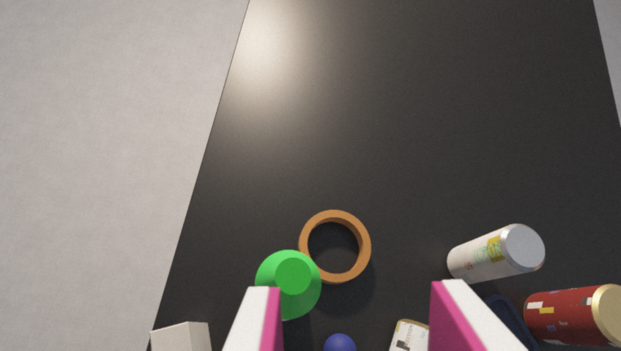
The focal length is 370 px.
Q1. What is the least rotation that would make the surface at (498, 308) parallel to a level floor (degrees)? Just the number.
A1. 0

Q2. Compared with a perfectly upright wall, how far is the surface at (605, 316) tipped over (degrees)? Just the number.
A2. 90

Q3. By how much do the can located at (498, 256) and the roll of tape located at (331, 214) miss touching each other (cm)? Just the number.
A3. 11.5

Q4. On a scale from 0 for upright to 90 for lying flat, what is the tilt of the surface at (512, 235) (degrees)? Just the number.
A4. 90

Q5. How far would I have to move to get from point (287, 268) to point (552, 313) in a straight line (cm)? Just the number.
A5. 36.4

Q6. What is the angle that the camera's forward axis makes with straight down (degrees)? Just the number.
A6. 23

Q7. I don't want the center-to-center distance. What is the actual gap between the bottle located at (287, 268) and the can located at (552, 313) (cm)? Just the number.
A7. 30.0

